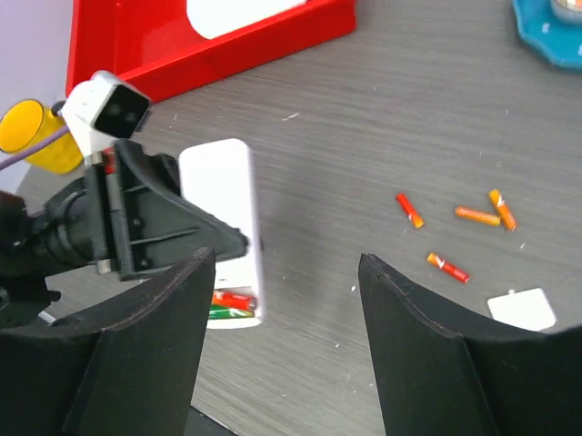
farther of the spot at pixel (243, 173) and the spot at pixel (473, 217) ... the spot at pixel (473, 217)
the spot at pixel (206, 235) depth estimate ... 24.3cm
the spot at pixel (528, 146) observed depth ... 37.6cm
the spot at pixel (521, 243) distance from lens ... 35.0cm
